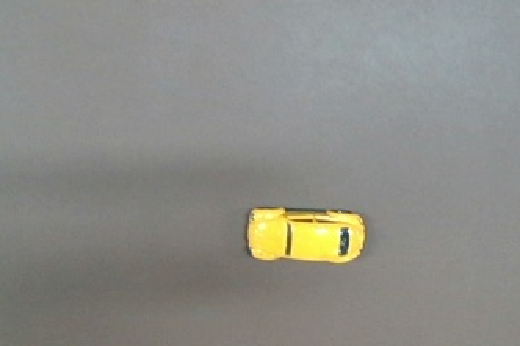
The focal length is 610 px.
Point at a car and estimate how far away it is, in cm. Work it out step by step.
Location: (306, 235)
Endpoints: (246, 232), (365, 238)
Span in pixels = √((365 - 246)² + (238 - 232)²) = 119 px
Real span ≈ 10.9 cm
Depth = focal length × real span / span in pixels = 610 × 10.9 / 119 = 55.9 cm
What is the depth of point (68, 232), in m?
0.573
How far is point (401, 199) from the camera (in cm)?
57.0
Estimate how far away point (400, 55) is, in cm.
54.8
